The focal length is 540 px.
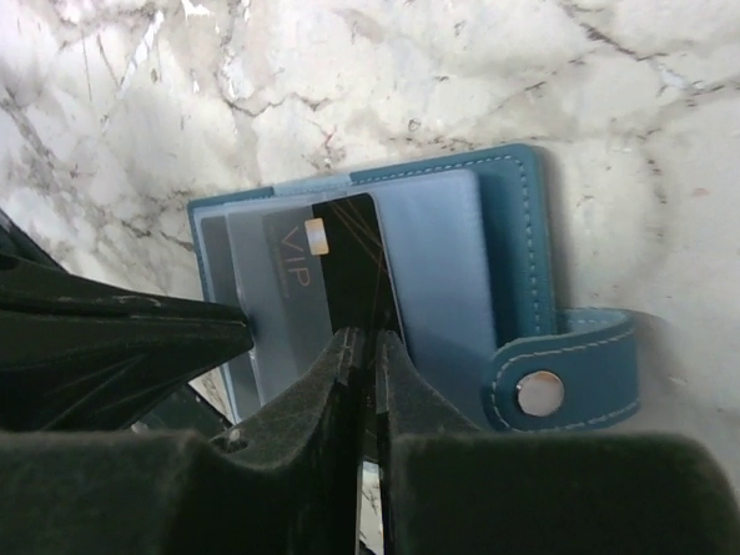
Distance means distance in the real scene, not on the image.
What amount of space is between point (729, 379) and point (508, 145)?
68 mm

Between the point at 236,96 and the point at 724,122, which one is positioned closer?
the point at 724,122

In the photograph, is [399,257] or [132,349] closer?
[399,257]

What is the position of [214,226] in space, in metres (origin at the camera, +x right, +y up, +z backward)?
(-0.059, 0.019, -0.207)

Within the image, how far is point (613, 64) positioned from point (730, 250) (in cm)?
4.4

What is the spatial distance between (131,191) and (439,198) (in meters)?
0.191

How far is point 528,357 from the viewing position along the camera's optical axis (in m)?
0.108

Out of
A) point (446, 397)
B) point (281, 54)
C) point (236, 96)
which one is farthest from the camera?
point (236, 96)

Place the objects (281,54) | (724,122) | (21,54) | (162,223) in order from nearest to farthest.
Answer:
(724,122), (281,54), (162,223), (21,54)

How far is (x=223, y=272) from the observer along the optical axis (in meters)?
0.210

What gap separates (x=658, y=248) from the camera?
0.364 feet

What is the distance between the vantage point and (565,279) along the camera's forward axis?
0.127 metres

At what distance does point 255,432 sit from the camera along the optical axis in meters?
0.079

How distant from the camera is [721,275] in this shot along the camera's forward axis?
0.104 metres

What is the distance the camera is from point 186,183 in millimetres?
230

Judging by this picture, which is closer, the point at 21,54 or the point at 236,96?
the point at 236,96

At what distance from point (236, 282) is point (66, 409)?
0.069 meters

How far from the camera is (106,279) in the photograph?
31.8 cm

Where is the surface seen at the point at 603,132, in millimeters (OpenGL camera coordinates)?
(50, 31, -112)

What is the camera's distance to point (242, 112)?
193 millimetres

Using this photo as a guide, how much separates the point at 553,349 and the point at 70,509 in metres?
0.094

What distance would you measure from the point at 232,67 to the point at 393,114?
7.5 cm

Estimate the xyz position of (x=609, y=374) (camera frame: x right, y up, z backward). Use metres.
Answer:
(0.049, -0.020, -0.110)
